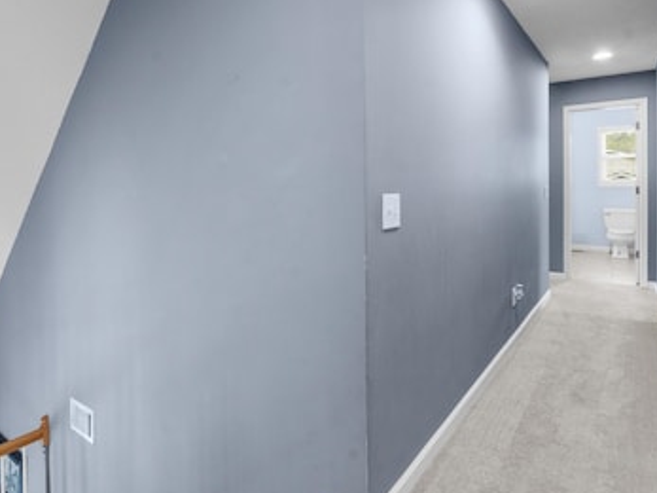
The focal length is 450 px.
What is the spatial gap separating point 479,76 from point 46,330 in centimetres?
319

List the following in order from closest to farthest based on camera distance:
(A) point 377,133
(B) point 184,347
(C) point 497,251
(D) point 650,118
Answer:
(A) point 377,133, (B) point 184,347, (C) point 497,251, (D) point 650,118

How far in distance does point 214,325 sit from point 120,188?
960 mm

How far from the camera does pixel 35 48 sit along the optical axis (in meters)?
2.28

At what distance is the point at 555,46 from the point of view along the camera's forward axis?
148 inches

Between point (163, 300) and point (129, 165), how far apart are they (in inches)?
27.8

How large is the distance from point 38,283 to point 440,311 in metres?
2.66

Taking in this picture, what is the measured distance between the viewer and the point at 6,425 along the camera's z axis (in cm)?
380

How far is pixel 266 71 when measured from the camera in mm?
1621

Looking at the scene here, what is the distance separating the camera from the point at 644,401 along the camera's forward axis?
2.50 m

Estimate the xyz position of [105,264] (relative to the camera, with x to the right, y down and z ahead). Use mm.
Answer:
(-1208, 70, 2530)

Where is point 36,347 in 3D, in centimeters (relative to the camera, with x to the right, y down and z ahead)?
(-196, 64, 325)

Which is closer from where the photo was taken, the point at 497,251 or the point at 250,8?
the point at 250,8

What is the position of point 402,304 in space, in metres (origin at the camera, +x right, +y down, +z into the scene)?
(0.29, 0.20, 1.74)

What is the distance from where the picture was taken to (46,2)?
7.00 ft

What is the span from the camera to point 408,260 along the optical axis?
5.76ft

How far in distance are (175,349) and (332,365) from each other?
0.90 m

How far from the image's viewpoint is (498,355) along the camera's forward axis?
2.95 m

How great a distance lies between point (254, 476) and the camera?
190 centimetres

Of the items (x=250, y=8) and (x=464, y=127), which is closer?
(x=250, y=8)

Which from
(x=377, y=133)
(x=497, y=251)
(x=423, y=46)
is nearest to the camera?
(x=377, y=133)

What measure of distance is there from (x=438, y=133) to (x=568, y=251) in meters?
4.28

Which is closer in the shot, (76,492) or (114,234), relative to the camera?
(114,234)
